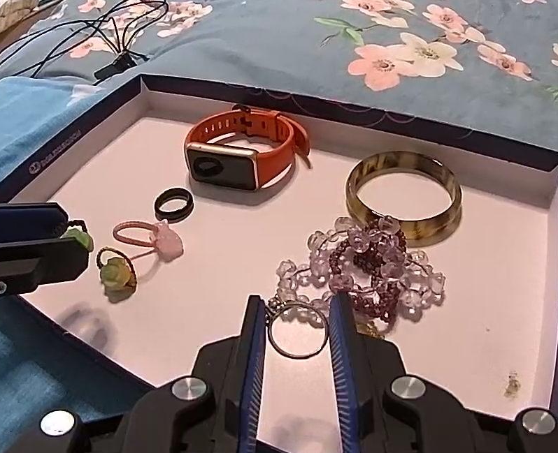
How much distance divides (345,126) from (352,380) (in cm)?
18.8

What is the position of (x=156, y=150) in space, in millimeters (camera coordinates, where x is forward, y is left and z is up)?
(276, 82, 50)

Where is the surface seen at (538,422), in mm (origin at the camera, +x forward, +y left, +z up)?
(63, -47, -37)

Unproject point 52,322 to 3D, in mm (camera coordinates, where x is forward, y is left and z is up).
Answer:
(150, 89, -38)

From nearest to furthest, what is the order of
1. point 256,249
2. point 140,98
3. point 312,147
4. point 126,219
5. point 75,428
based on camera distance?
point 75,428 → point 256,249 → point 126,219 → point 312,147 → point 140,98

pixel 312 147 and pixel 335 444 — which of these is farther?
pixel 312 147

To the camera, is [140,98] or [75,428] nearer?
[75,428]

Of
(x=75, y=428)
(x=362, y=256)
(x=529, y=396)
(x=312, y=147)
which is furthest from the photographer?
(x=312, y=147)

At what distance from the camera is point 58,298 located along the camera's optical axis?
19.6cm

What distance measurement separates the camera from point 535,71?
0.492 meters

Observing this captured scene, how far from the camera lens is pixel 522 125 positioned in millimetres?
369

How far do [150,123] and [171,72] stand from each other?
22.9 centimetres

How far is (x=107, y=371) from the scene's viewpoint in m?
0.166

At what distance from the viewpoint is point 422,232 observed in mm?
198

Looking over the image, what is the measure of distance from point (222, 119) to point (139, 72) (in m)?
0.334

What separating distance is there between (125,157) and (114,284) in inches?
4.53

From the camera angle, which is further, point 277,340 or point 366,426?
point 277,340

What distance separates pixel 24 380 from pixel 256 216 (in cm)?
14.5

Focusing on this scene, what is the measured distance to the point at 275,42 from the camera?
0.493 meters

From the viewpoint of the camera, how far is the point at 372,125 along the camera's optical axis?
0.239m

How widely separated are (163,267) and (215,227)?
3.5cm

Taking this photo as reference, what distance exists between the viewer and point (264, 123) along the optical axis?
10.46 inches

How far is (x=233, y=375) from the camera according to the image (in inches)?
3.43
